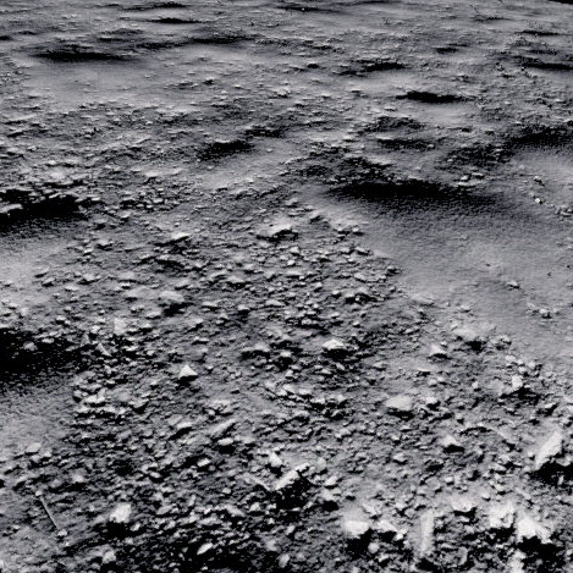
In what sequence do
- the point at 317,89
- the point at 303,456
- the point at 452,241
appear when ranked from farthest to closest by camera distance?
the point at 317,89, the point at 452,241, the point at 303,456

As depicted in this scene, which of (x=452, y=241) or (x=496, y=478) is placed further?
(x=452, y=241)

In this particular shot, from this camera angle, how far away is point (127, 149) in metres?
2.91

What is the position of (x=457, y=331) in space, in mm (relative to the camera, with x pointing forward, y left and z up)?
(1787, -791, -204)

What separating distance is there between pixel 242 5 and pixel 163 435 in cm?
746

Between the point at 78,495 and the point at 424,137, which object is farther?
the point at 424,137

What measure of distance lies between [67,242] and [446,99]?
3684 mm

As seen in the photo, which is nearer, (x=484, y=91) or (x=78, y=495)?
(x=78, y=495)

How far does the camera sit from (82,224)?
2.28 meters

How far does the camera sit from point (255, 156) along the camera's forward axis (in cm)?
288

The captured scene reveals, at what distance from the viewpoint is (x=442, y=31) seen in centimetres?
589

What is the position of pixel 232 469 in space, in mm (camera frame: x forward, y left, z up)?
(1371, 179, -615)

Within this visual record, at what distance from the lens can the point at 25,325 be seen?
178 cm

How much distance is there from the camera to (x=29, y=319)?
1.80m

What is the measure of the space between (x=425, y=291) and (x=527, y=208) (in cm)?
116

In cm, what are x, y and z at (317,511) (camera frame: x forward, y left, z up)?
(129, -10, -71)

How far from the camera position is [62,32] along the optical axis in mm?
5035

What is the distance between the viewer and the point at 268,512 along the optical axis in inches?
50.5

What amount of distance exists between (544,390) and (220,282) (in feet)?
4.94

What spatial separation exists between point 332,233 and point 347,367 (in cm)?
89

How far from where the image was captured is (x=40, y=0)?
6237 millimetres

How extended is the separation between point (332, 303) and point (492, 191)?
160 cm

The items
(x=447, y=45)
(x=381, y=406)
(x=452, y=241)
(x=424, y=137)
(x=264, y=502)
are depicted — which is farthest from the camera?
(x=447, y=45)
